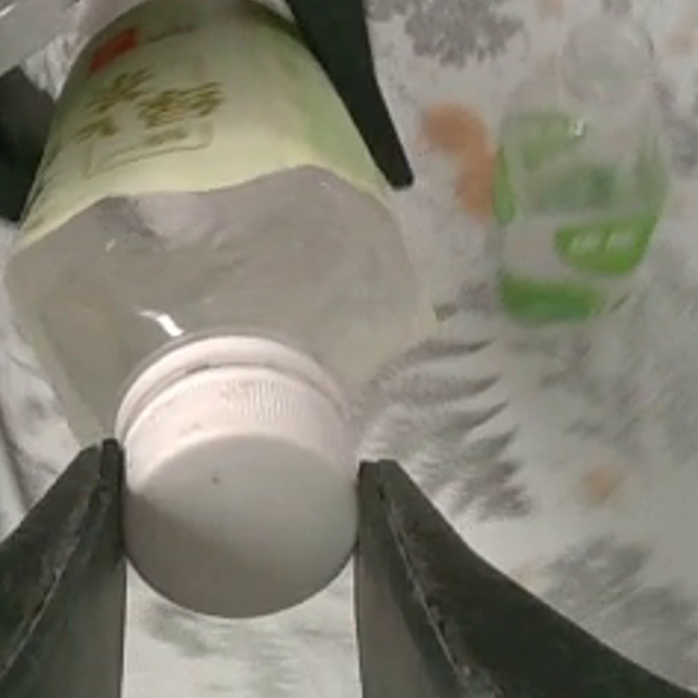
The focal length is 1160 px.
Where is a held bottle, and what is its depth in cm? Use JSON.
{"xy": [201, 184], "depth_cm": 17.0}
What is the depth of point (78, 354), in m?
0.17
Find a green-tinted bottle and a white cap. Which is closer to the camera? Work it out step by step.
Green-tinted bottle: pixel (584, 189), depth ≈ 41.7 cm
White cap: pixel (240, 484), depth ≈ 13.8 cm
Compare the depths: 13.8 < 41.7
Closer: white cap
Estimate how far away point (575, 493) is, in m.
0.48
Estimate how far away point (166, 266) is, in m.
0.17
